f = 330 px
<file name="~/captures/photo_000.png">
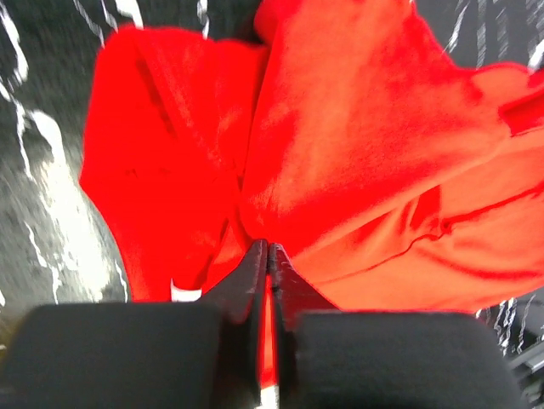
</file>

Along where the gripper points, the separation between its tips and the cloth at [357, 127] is three inches.
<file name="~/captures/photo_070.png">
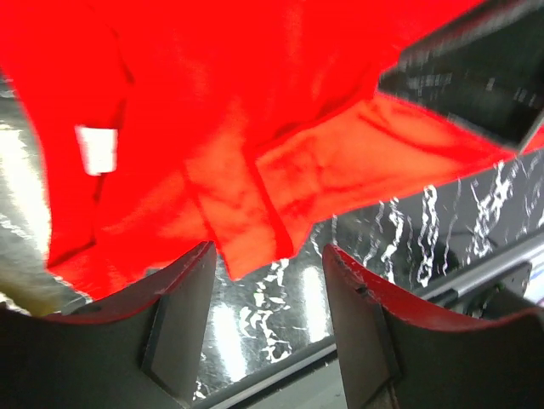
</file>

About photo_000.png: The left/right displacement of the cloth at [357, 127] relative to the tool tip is two inches to the right.
